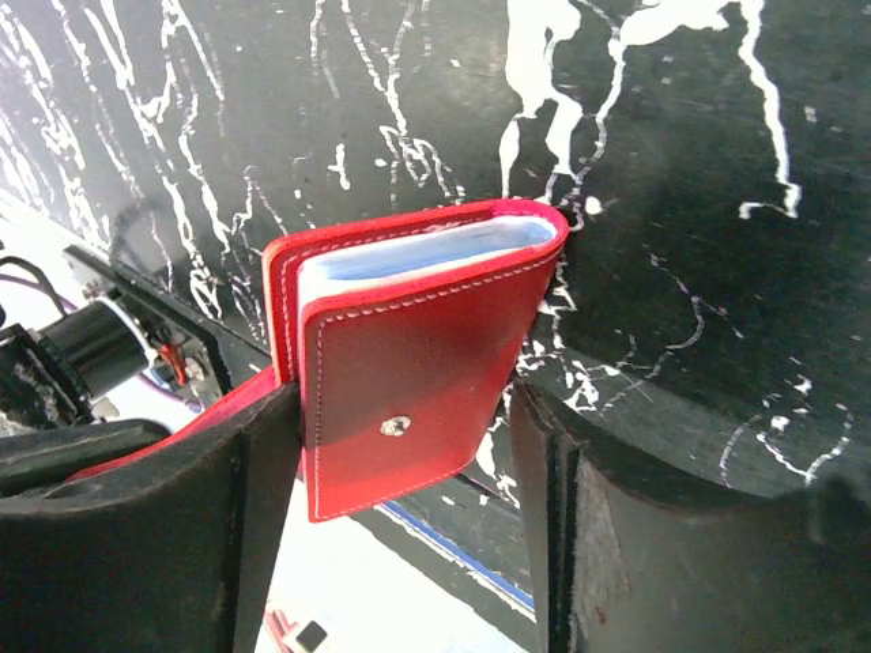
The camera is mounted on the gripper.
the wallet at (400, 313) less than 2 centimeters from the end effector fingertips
Nope.

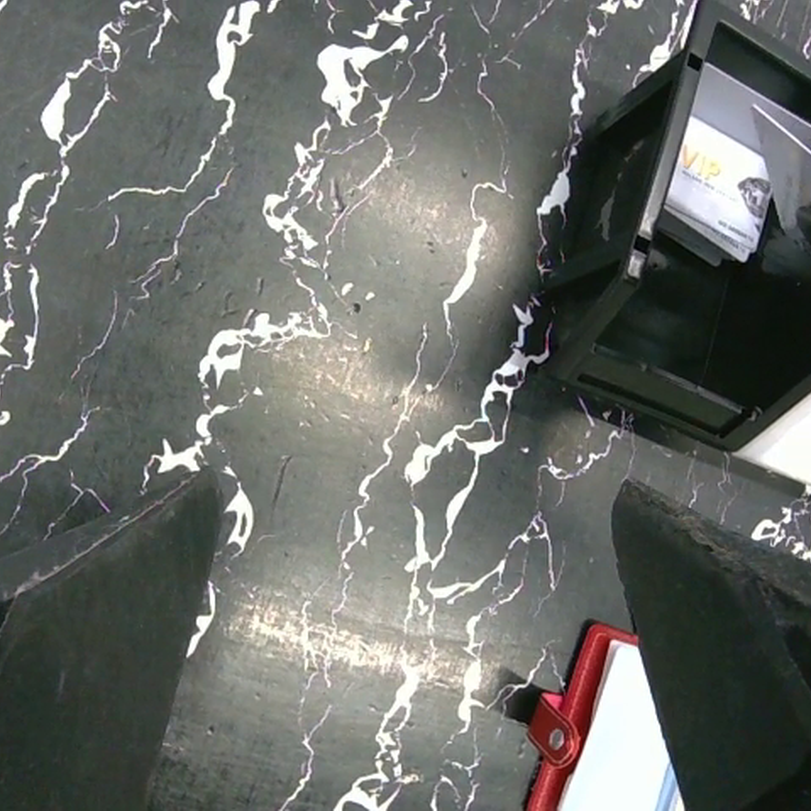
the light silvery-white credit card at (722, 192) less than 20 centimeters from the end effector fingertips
Nope.

